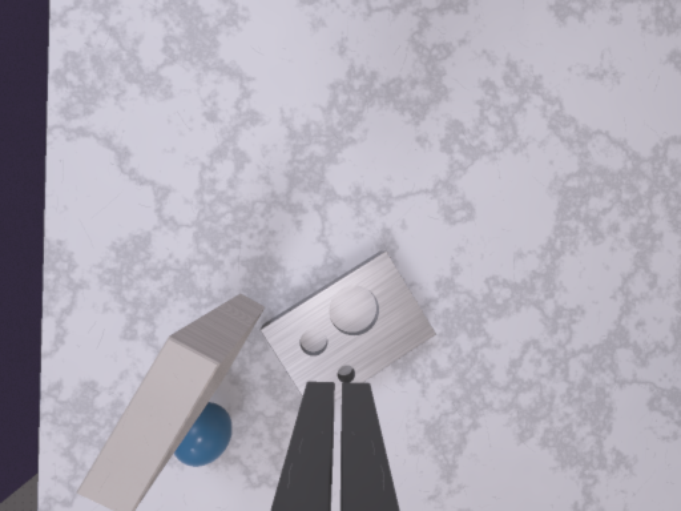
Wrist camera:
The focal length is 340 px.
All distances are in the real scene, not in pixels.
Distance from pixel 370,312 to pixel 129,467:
169 mm
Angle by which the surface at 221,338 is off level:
90°
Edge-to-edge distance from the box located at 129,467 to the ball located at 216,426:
9 mm
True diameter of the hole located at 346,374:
13 mm
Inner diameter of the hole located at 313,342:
20 mm
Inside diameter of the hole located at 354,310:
37 mm
